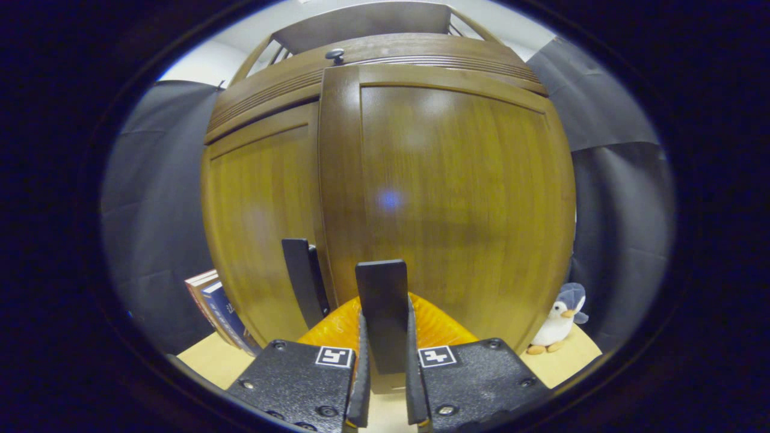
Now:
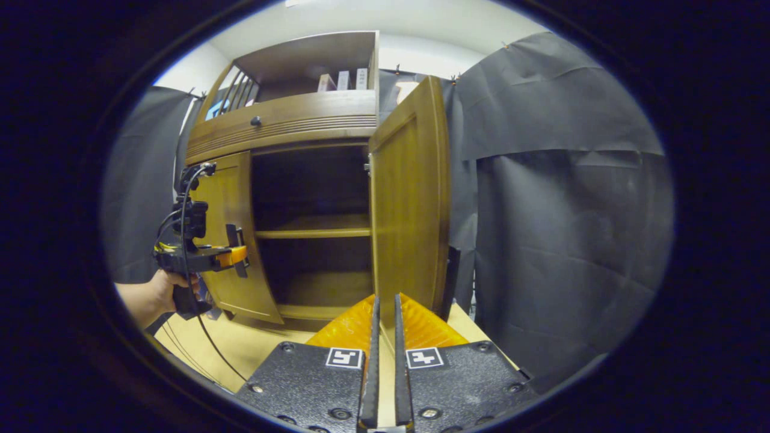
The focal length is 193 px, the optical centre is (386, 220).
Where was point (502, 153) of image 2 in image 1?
[601, 144]
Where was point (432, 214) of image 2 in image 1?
moved
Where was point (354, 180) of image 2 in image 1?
hidden
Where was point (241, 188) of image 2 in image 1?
[309, 162]
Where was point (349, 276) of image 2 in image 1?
hidden
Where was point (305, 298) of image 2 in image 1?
hidden
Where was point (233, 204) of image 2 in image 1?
[288, 198]
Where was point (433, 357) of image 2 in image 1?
on the gripper
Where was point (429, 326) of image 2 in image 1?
on the gripper
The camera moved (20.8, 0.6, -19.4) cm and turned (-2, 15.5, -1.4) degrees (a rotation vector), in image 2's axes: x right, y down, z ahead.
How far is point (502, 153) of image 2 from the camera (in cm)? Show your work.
Match in image 1: (601, 144)
Lens distortion: too large to triangulate
Depth by eye ≈ 66.6 cm
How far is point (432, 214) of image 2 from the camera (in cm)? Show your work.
Match in image 1: it moved, so can't triangulate
Depth by eye ≈ 15.2 cm
